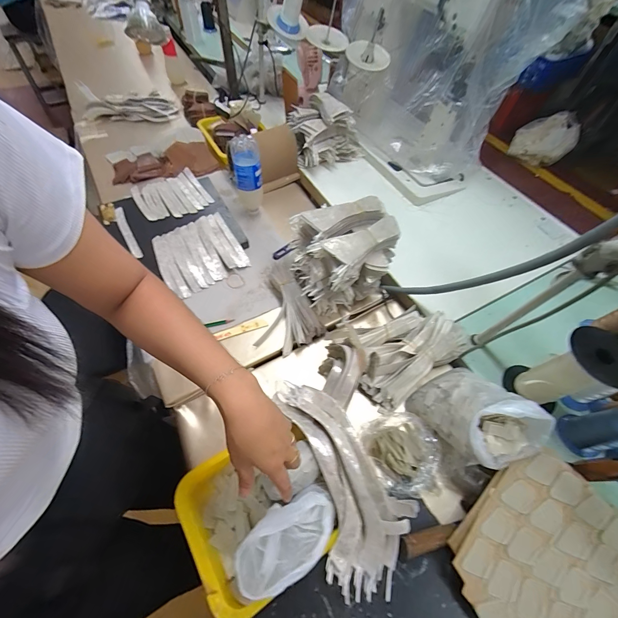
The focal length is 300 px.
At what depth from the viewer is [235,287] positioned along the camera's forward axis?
69.3cm

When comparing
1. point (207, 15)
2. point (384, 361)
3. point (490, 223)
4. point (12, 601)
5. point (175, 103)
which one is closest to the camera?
point (12, 601)

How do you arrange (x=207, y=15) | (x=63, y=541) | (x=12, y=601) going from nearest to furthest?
1. (x=12, y=601)
2. (x=63, y=541)
3. (x=207, y=15)

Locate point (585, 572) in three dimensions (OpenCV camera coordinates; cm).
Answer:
(38.0, 36.1, 40.7)

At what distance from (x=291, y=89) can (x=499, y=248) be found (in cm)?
75.2

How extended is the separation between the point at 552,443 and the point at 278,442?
508 millimetres

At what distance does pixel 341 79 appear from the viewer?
99.1cm

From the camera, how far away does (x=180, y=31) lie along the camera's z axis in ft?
4.430

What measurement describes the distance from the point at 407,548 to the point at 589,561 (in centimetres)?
25.5

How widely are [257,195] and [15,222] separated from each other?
2.228ft

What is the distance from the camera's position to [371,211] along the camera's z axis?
592mm

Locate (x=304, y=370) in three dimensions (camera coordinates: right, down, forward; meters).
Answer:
(-0.010, 0.127, 0.616)

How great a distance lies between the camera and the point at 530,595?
1.294 feet

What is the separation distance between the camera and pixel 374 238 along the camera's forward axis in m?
0.557

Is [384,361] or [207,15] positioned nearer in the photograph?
[384,361]

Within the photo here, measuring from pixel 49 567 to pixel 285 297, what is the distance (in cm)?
49.2

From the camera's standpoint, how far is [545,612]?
0.388 meters

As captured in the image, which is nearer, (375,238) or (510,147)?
(375,238)

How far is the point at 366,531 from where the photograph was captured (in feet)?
1.376

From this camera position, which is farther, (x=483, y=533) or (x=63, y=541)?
(x=483, y=533)

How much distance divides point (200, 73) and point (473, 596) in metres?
1.749

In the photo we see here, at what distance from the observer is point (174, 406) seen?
1.801 feet

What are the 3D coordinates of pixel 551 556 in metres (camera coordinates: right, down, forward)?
(0.336, 0.344, 0.412)
